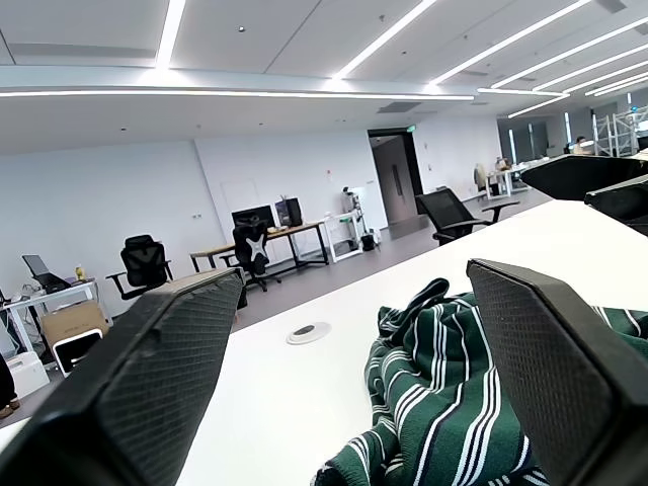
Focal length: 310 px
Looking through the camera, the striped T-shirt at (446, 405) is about 200 millimeters away.
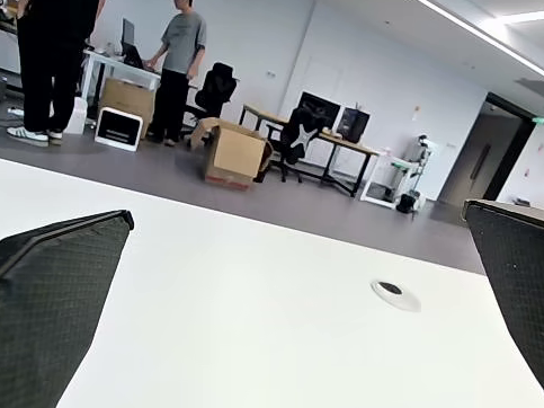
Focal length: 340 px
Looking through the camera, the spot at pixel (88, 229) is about 76 millimeters away.
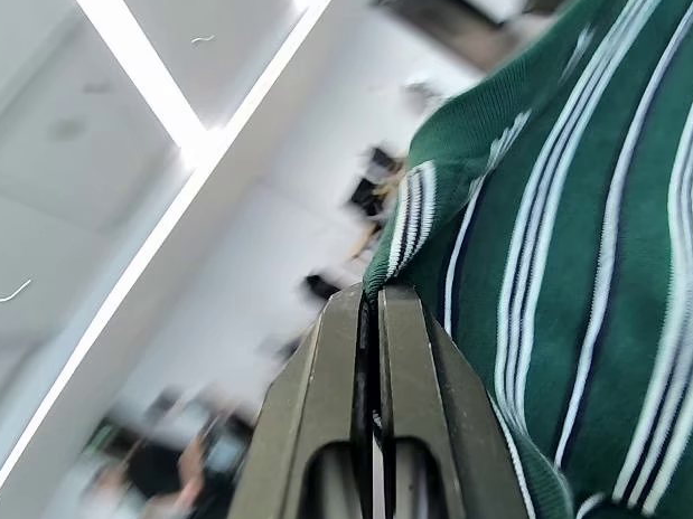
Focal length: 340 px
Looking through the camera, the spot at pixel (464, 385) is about 60 millimeters away.
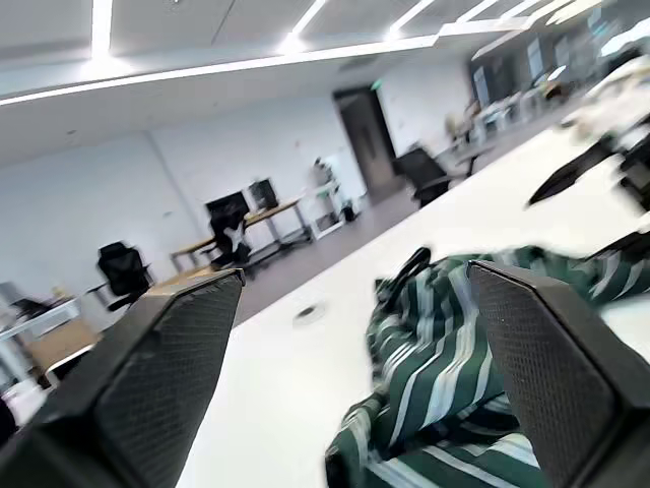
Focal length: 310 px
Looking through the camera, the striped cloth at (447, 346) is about 251 millimeters away.
